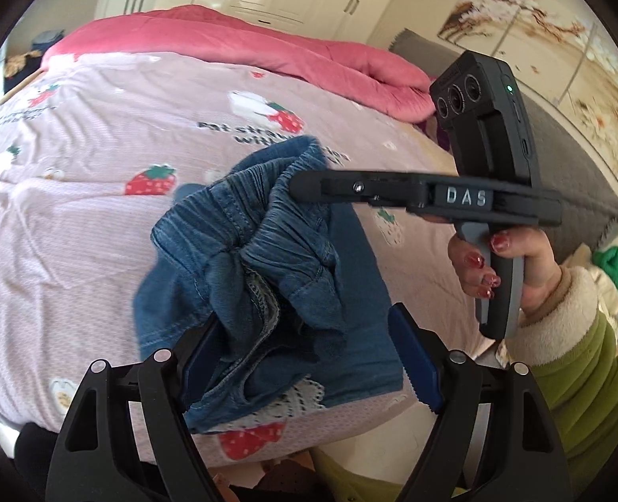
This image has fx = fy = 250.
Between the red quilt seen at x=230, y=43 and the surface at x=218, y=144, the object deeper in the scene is the red quilt seen at x=230, y=43.
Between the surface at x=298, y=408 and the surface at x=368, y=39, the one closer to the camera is the surface at x=298, y=408.
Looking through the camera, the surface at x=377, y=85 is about seventy-five centimetres away.
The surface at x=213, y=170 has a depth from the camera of twenty-six centimetres.
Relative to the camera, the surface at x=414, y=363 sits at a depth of eight centimetres.
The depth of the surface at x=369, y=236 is twenty-eight centimetres.
